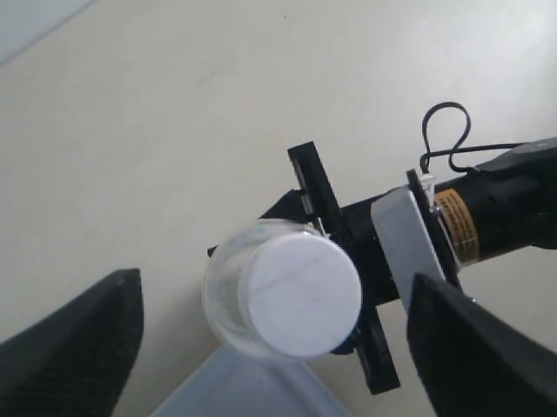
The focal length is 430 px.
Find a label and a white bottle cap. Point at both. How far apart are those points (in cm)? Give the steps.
Label: pixel (457, 217), depth ≈ 24.5 cm
White bottle cap: pixel (298, 288), depth ≈ 13.3 cm
Difference in the image plane ≈ 9.7 cm
Depth difference = 24.5 − 13.3 = 11.2 cm
Total distance = √(difference in the image plane² + depth difference²) = √(9.7² + 11.2²) = 14.8 cm
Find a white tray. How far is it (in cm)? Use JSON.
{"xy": [235, 386], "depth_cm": 33.5}
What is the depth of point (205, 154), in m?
0.390
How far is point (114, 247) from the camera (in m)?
0.357
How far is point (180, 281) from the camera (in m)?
0.355
